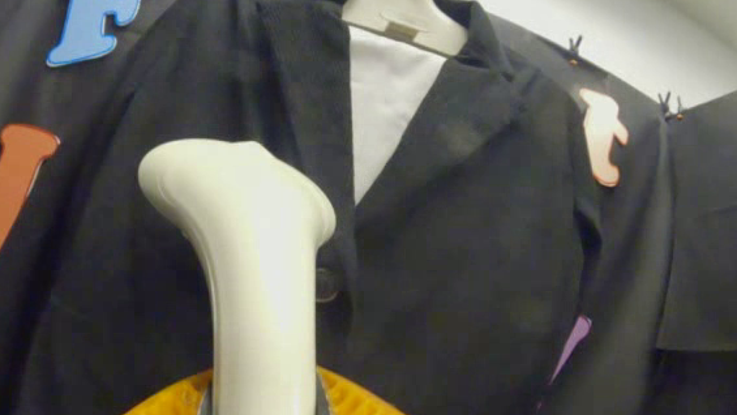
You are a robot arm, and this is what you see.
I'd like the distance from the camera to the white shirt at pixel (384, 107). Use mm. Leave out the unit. 306
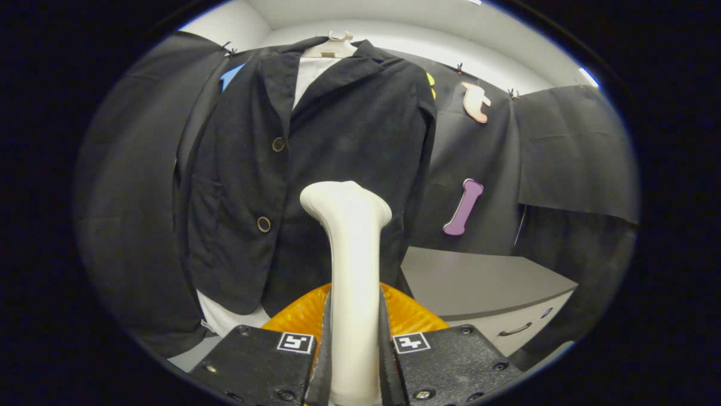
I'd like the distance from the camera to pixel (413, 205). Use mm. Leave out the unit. 289
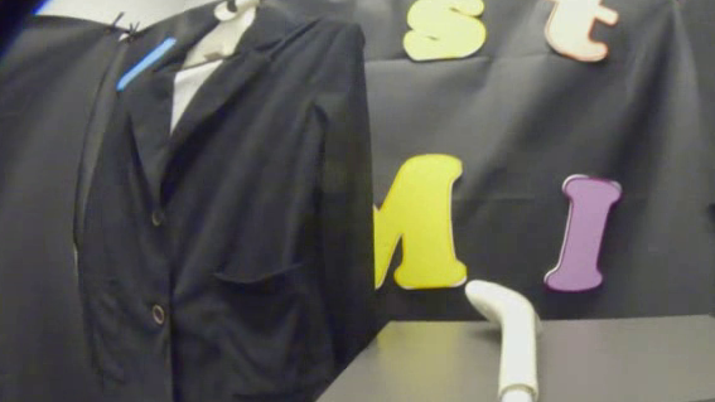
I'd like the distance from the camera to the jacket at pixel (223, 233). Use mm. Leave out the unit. 447
